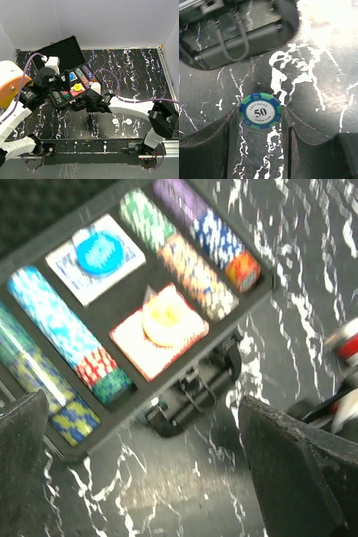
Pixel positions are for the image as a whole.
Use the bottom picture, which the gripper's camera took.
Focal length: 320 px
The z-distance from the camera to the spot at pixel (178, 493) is 15.2 in.
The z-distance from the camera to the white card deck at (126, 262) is 14.1 in.
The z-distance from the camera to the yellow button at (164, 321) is 13.3 in.
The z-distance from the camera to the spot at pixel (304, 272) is 18.9 in.
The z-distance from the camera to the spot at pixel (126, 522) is 14.5 in.
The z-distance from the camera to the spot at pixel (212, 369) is 16.6 in.
